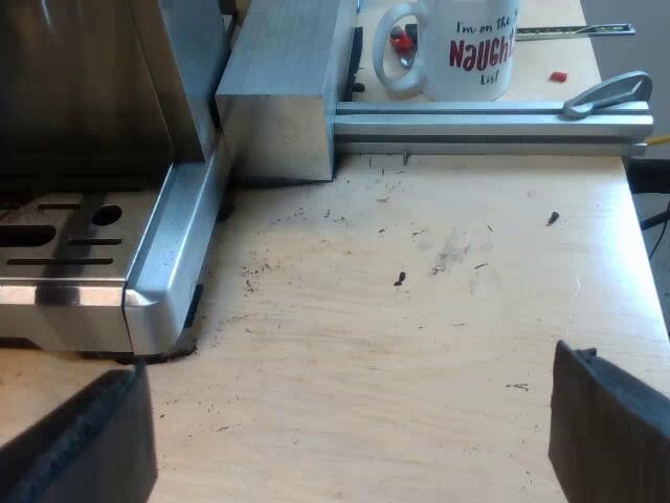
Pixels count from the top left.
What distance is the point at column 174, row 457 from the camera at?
35.0 centimeters
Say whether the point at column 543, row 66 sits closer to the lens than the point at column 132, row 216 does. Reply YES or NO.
NO
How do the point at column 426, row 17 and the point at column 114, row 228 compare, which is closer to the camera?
the point at column 114, row 228
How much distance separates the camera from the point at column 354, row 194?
48.4 centimeters
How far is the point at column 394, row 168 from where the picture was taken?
50.0 centimeters
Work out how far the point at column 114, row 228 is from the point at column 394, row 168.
21.8 centimeters
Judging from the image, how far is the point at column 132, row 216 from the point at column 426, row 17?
27.4 centimeters
